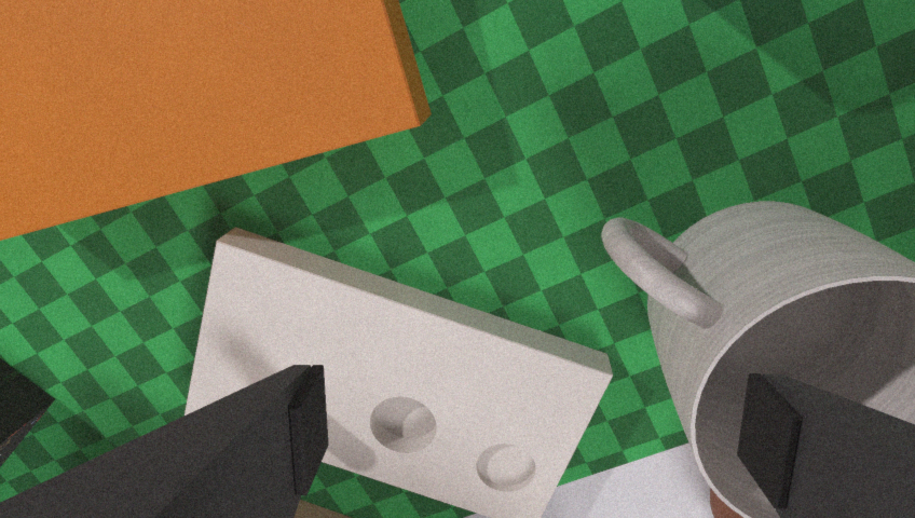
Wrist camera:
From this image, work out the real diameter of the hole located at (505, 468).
Around 28 mm.
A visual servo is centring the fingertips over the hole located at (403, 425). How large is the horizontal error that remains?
Around 120 mm.
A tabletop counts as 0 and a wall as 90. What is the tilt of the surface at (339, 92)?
Around 0 degrees.
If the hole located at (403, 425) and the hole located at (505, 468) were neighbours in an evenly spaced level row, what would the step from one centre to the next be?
Around 53 mm.
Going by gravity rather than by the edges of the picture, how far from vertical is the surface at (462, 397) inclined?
Around 90 degrees.
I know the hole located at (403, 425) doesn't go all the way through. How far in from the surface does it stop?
Around 11 mm.
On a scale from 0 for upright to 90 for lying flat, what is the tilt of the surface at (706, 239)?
Around 4 degrees.
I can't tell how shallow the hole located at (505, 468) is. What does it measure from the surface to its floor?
Around 4 mm.
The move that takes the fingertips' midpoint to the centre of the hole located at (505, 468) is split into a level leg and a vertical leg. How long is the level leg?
Around 129 mm.
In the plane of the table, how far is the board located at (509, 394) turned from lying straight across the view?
Around 18 degrees.
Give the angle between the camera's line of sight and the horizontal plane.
Around 68 degrees.
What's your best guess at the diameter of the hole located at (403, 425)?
Around 32 mm.
